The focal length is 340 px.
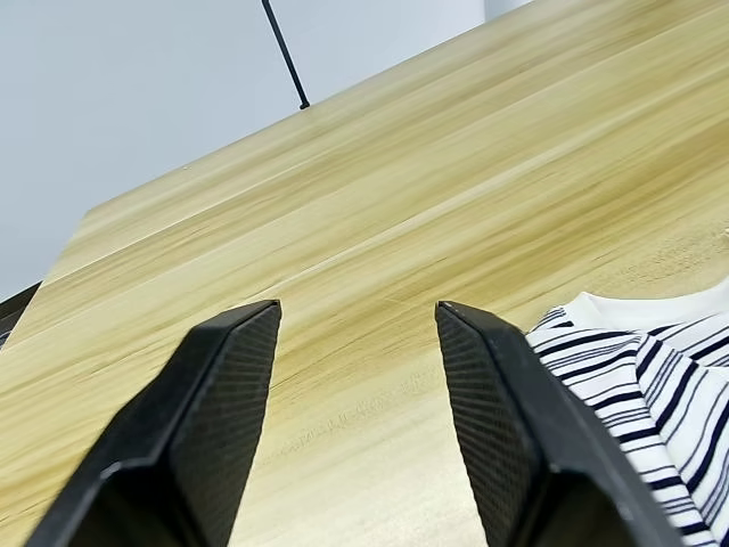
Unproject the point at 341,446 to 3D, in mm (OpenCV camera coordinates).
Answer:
(-17, 94, 211)

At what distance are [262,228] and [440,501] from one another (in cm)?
36.8

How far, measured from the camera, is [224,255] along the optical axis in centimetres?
41.9

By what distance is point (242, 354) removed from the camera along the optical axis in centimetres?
7.3

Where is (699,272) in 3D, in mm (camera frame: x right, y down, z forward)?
(208, -13, 216)

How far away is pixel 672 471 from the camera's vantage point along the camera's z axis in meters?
0.14

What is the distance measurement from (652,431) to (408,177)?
13.30 inches

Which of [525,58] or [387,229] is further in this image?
[525,58]

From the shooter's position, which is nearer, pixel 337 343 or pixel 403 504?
pixel 403 504

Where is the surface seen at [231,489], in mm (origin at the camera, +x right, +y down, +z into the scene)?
(-28, 40, 70)

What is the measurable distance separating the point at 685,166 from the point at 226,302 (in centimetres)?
42.5

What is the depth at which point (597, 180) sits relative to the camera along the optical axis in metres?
0.30

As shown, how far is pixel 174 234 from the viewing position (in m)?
0.51

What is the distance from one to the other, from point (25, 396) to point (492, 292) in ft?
1.50

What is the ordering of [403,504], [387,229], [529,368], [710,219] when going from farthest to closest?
[387,229], [710,219], [403,504], [529,368]

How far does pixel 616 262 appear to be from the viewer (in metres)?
0.24

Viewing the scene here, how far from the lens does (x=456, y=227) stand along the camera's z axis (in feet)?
1.05

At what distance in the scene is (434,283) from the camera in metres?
0.28

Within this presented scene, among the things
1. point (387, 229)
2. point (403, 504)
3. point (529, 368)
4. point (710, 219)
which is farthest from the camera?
point (387, 229)

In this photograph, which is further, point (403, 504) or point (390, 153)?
point (390, 153)

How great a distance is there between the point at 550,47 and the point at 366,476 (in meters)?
0.67

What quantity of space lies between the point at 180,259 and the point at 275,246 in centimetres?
14.6

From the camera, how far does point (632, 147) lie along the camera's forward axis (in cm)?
31.9
